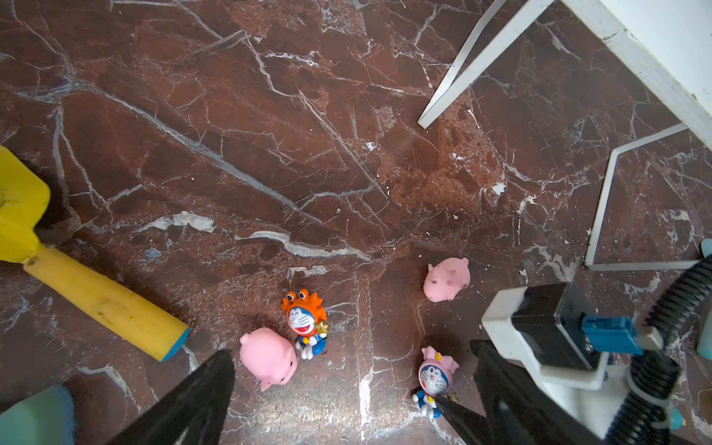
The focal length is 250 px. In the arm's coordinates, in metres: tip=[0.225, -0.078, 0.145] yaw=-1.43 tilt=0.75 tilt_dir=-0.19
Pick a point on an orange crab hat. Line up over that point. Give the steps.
Orange crab hat: pixel (302, 300)
Going straight down, the gripper lands at: (311, 324)
Gap right in the image ≈ -0.007 m
Gap up in the image ≈ 0.016 m
Image right, in the arm's axes = (cos(yaw), sin(yaw)) = (cos(-1.43), sin(-1.43)) = (0.140, -0.990)
Image up, in the arm's axes = (-sin(yaw), cos(yaw)) = (0.990, 0.140)
Move = gap right × image right + gap up × image up = -0.007 × (0.140, -0.990) + 0.016 × (0.990, 0.140) = (0.015, 0.009) m
New position = tip + move = (0.225, -0.078) + (0.015, 0.009) = (0.240, -0.069) m
Length of the move = √(0.015² + 0.009²) = 0.017 m
Already lined up (within 0.02 m)? 0.017 < 0.02, so yes
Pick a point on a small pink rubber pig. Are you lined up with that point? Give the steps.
Small pink rubber pig: pixel (268, 357)
Going straight down, the gripper lands at: (311, 324)
Gap right in the image ≈ -0.031 m
Gap up in the image ≈ -0.021 m
Image right, in the arm's axes = (cos(yaw), sin(yaw)) = (cos(-1.43), sin(-1.43)) = (0.140, -0.990)
Image up, in the arm's axes = (-sin(yaw), cos(yaw)) = (0.990, 0.140)
Move = gap right × image right + gap up × image up = -0.031 × (0.140, -0.990) + (-0.021) × (0.990, 0.140) = (-0.025, 0.028) m
New position = tip + move = (0.225, -0.078) + (-0.025, 0.028) = (0.200, -0.050) m
Length of the move = √((-0.025)² + 0.028²) = 0.038 m
Lined up (within 0.02 m)? 0.038 ≥ 0.02, so no
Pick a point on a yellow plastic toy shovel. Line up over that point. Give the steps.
Yellow plastic toy shovel: pixel (137, 320)
Going straight down, the gripper lands at: (311, 324)
Gap right in the image ≈ -0.117 m
Gap up in the image ≈ 0.007 m
Image right, in the arm's axes = (cos(yaw), sin(yaw)) = (cos(-1.43), sin(-1.43)) = (0.140, -0.990)
Image up, in the arm's axes = (-sin(yaw), cos(yaw)) = (0.990, 0.140)
Move = gap right × image right + gap up × image up = -0.117 × (0.140, -0.990) + 0.007 × (0.990, 0.140) = (-0.009, 0.117) m
New position = tip + move = (0.225, -0.078) + (-0.009, 0.117) = (0.216, 0.039) m
Length of the move = √((-0.009)² + 0.117²) = 0.117 m
Already lined up (within 0.02 m)? 0.117 ≥ 0.02, so no
